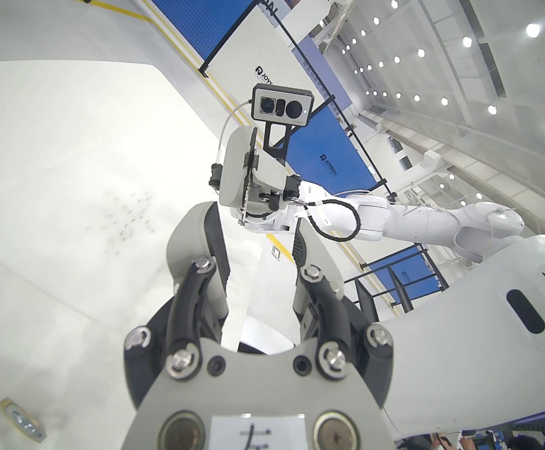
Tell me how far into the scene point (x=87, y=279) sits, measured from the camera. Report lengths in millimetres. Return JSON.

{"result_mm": 243}

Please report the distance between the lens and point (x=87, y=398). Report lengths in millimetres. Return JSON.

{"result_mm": 194}

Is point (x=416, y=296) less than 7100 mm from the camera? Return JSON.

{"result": true}

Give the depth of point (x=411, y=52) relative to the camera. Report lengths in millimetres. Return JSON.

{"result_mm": 4918}

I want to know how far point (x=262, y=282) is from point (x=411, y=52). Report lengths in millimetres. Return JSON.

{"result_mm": 7096}

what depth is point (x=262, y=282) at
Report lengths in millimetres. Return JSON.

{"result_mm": 1660}

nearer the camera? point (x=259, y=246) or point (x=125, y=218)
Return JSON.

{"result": "point (x=125, y=218)"}

